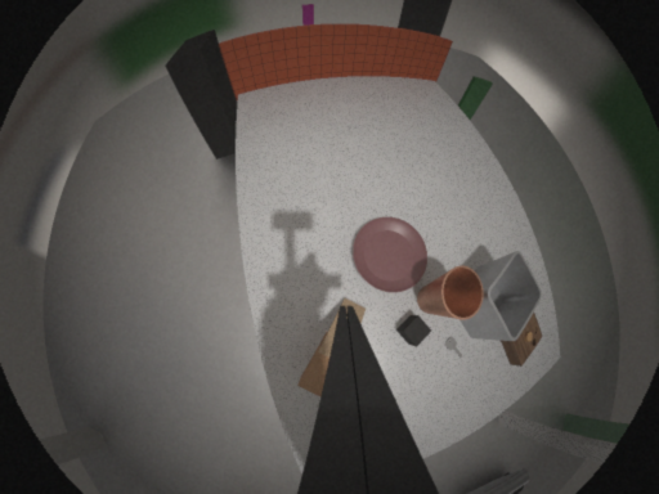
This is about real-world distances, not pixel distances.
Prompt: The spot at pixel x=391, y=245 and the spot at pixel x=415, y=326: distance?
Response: ~153 millimetres

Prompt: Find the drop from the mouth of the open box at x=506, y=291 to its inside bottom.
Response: ~109 millimetres

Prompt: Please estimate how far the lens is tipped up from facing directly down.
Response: ~18 deg

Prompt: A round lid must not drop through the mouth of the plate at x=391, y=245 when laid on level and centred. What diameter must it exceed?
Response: ~138 millimetres

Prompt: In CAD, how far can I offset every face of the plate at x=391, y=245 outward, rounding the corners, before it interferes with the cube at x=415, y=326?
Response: ~46 millimetres

